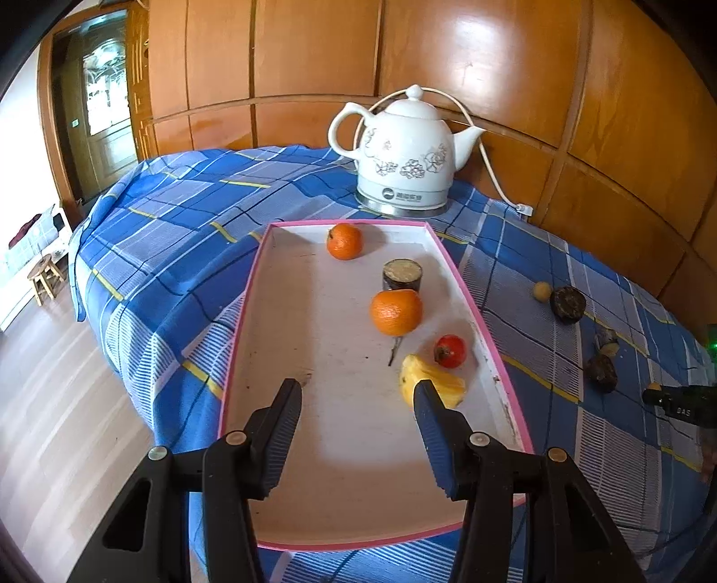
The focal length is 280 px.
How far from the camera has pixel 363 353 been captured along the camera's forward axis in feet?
0.694

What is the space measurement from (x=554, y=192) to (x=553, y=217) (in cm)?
5.3

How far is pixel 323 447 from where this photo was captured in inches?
6.26

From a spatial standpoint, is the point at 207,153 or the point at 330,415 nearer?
the point at 330,415

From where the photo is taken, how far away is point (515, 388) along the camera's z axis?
7.68 inches

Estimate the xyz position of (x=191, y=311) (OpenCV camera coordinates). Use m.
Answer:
(-0.146, -0.001, 0.212)

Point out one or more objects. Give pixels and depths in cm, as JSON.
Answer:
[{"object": "small red fruit", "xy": [451, 351], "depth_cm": 19.1}, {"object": "pink-rimmed tray", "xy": [238, 341], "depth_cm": 18.2}, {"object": "white kettle", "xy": [406, 157], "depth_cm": 31.7}, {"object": "dark cut stub", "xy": [402, 275], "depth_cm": 23.9}]

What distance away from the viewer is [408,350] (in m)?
0.214

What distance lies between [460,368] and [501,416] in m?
0.052

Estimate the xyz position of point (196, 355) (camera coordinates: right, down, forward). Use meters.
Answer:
(-0.134, 0.036, 0.200)

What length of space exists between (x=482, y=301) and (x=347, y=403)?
0.570 feet

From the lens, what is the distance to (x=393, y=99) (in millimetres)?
428

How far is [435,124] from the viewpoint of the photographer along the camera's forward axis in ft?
0.991

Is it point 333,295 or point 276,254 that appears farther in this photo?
point 276,254

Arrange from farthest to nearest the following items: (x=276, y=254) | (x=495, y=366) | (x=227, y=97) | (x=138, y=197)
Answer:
(x=227, y=97) > (x=138, y=197) > (x=276, y=254) > (x=495, y=366)

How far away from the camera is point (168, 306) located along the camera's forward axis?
0.234m

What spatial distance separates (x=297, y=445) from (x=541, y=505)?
14.5 cm

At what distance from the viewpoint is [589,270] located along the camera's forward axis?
34.8 cm
